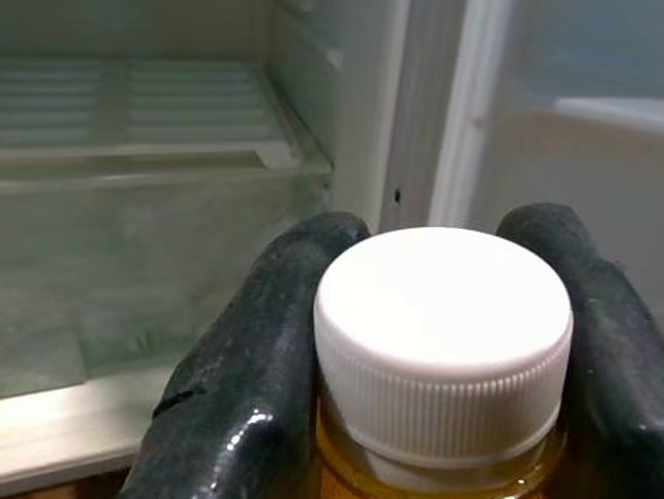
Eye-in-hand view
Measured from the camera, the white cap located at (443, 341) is 6 centimetres away.
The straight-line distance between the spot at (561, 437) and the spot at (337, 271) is 3 centimetres.
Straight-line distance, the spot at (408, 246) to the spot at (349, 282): 1 centimetre.
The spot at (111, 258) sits 51 centimetres from the camera.
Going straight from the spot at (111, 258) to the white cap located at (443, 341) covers 50 centimetres.
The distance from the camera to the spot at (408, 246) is 7 centimetres.
